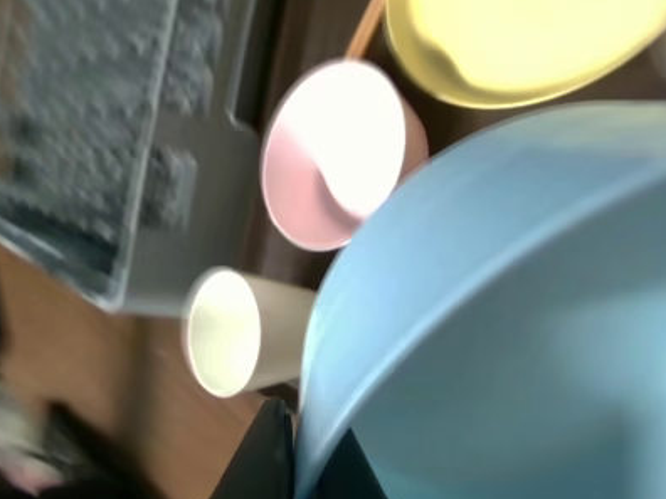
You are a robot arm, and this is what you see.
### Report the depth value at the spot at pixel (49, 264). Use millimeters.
roughly 522 millimeters

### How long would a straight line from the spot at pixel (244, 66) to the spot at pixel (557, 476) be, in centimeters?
roughly 39.0 centimeters

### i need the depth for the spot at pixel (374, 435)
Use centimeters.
roughly 13.2 centimeters

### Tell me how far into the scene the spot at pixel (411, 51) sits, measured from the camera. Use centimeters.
roughly 35.4 centimeters

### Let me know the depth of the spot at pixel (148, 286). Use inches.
roughly 16.6 inches

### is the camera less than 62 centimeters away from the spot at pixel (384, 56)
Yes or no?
yes

